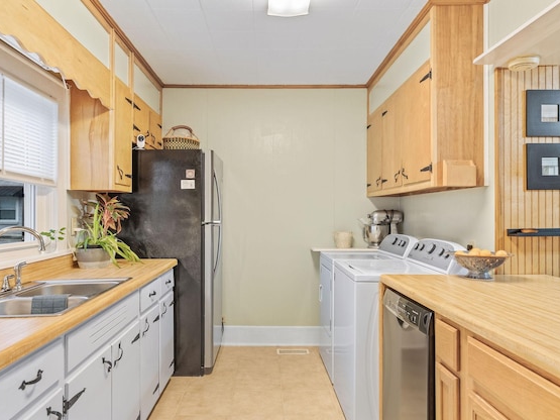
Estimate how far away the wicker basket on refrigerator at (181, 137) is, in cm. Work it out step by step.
Edges: (162, 141), (199, 141)
Real size: about 31.2 cm
Size in the image = 199 - 162 = 37 px
Focal length: about 360 px
Distance = focal length * real size / size in the image = 360 * 31.2 / 37 = 303.6 cm
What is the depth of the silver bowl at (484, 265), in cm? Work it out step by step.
Edges: (454, 257), (508, 257)
Real size: about 26.1 cm
Size in the image = 508 - 454 = 54 px
Distance = focal length * real size / size in the image = 360 * 26.1 / 54 = 174.0 cm
